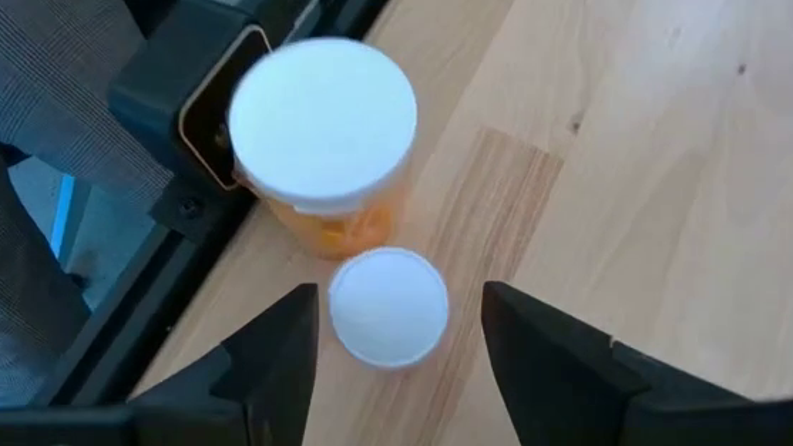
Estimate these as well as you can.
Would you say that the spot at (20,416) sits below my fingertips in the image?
yes
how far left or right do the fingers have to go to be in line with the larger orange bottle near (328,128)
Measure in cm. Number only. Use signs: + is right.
-2.0
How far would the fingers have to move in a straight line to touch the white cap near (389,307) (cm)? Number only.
1.2
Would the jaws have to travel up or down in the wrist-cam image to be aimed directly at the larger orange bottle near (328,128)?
up
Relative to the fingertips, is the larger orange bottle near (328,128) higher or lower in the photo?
higher
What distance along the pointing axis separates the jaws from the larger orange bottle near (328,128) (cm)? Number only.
1.5
